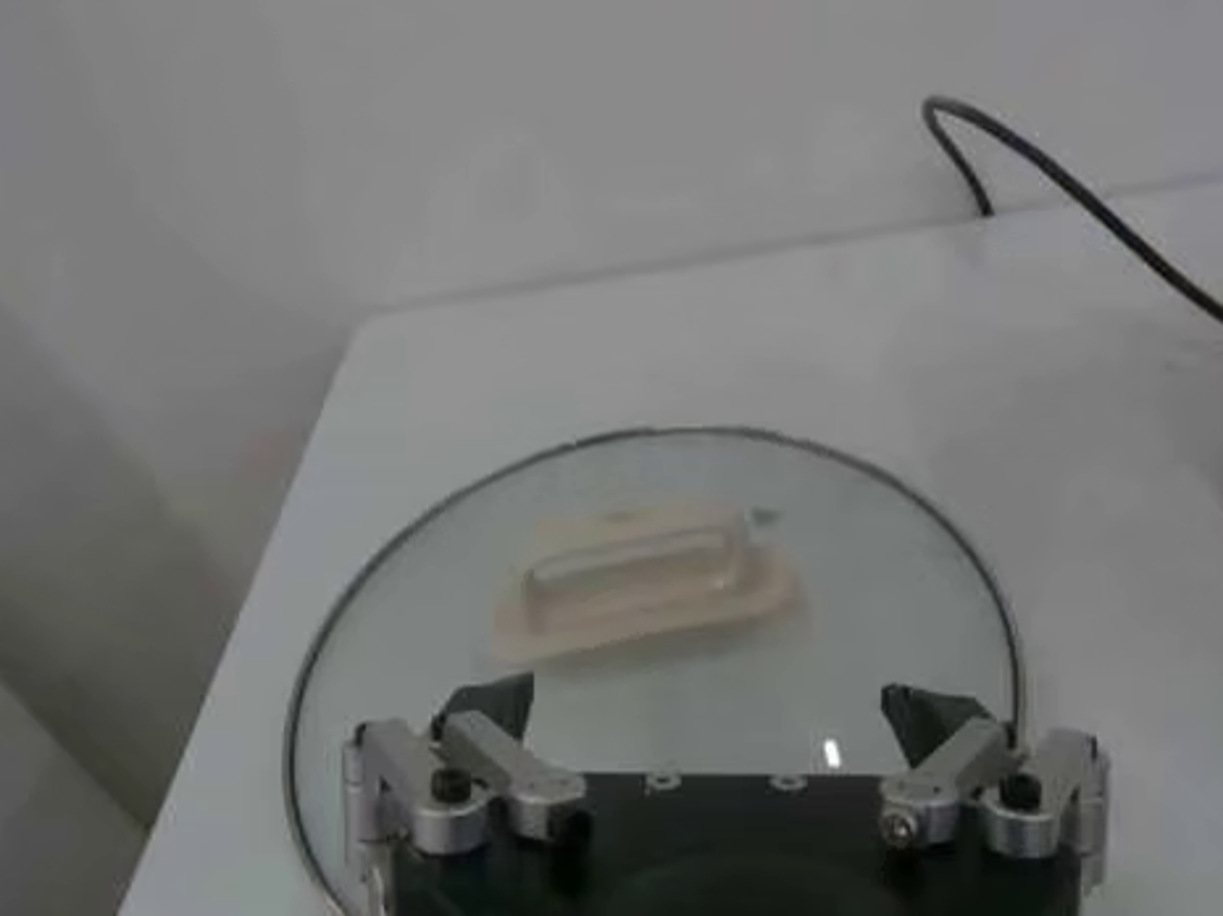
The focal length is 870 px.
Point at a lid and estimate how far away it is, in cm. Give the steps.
Position in the image: (693, 690)
Endpoints: (291, 721), (969, 547)
Apparent size = sqrt((969 - 291)**2 + (721 - 547)**2) = 700 px
Real size ~ 28.3 cm
Distance from the camera = focal length * real size / apparent size = 870 * 28.3 / 700 = 35.2 cm
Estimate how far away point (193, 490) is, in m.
0.685
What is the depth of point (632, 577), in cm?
31.0
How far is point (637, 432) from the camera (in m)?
0.449
